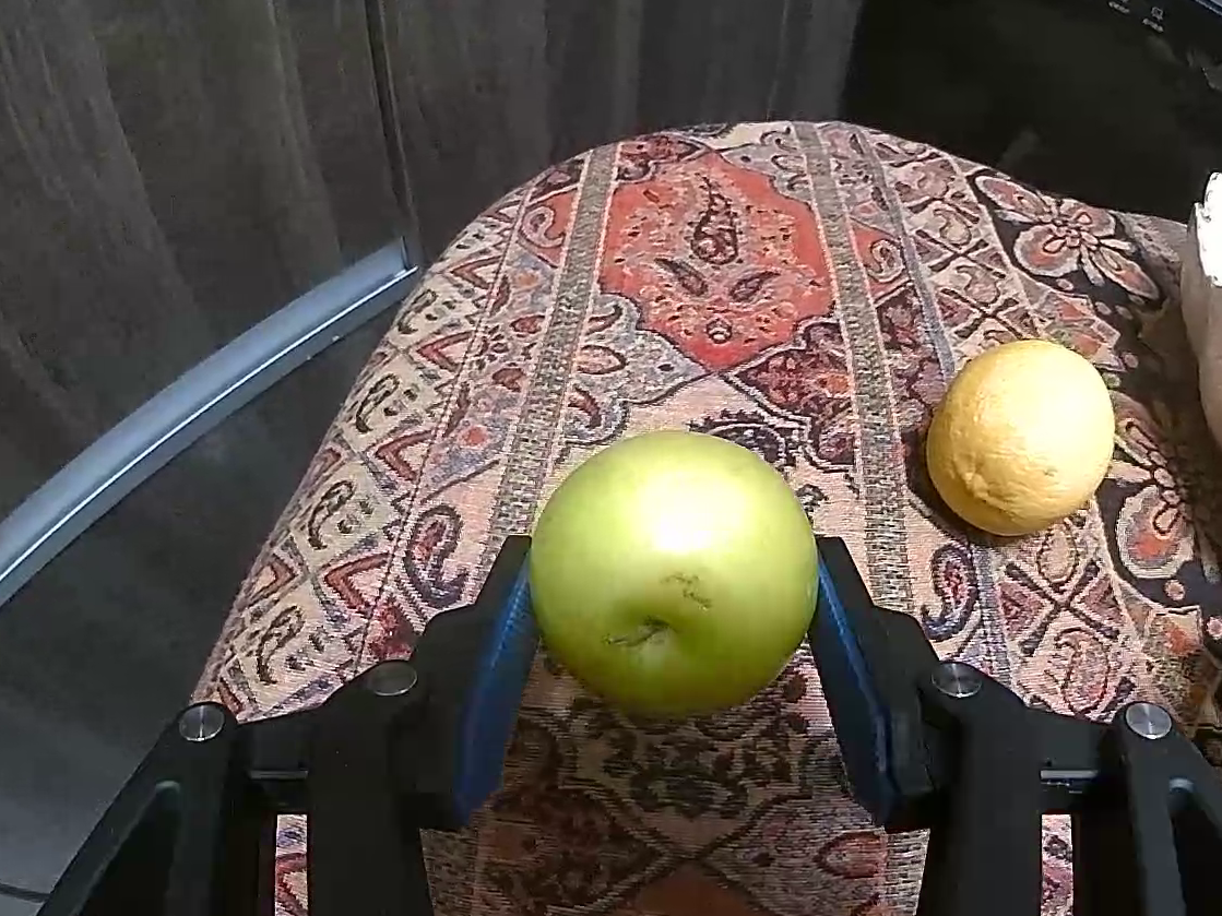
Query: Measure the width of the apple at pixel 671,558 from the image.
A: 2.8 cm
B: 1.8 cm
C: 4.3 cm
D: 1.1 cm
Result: C
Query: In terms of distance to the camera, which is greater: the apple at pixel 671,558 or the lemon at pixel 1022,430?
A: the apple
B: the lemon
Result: B
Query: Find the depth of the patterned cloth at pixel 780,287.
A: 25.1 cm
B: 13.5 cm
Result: A
